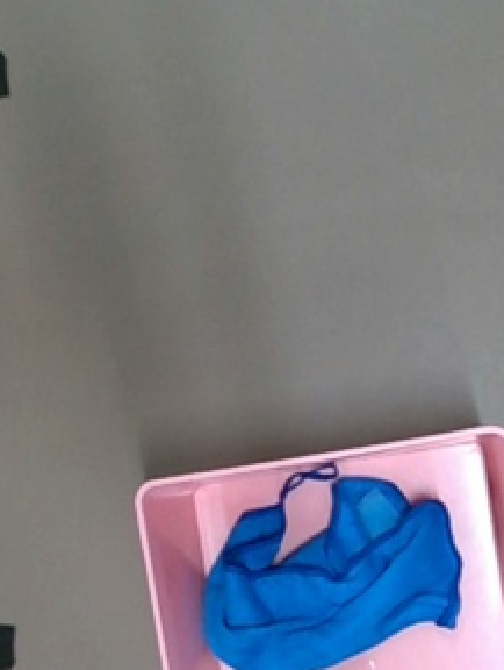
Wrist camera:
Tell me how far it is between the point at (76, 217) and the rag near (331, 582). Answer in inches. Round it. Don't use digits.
thirteen inches

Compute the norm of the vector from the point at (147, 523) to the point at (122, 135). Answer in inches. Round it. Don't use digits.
twelve inches

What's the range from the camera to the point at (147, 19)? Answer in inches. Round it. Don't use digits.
twenty-eight inches

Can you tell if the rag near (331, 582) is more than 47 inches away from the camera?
no

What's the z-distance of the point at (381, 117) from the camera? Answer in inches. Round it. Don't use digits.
twenty-six inches

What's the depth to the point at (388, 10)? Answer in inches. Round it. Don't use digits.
twenty-six inches

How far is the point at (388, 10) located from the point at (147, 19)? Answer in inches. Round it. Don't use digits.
seven inches

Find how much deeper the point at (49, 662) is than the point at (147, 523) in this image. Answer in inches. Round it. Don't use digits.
four inches

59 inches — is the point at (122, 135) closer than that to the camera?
yes

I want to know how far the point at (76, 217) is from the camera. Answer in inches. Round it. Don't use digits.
twenty-seven inches

